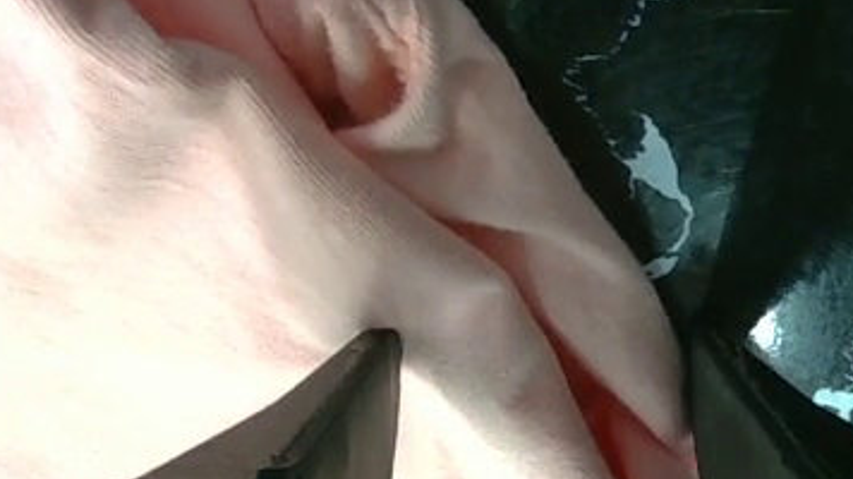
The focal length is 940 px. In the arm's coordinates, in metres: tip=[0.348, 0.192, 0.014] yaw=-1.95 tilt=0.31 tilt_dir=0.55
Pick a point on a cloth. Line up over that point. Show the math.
Cloth: at (137, 135)
Where the gripper would land: (542, 352)
Error right in the image ≈ -0.037 m
Error up in the image ≈ 0.053 m
Image right, in the arm's axes = (cos(yaw), sin(yaw)) = (cos(-1.95), sin(-1.95)) = (-0.370, -0.929)
Image up, in the arm's axes = (-sin(yaw), cos(yaw)) = (0.929, -0.370)
Move = error right × image right + error up × image up = -0.037 × (-0.370, -0.929) + 0.053 × (0.929, -0.370) = (0.063, 0.015) m
Goal = tip + move = (0.348, 0.192) + (0.063, 0.015) = (0.411, 0.207) m
Distance to move = √(0.063² + 0.015²) = 0.065 m
Lined up before moving (within 0.02 m)? 0.065 ≥ 0.02, so no
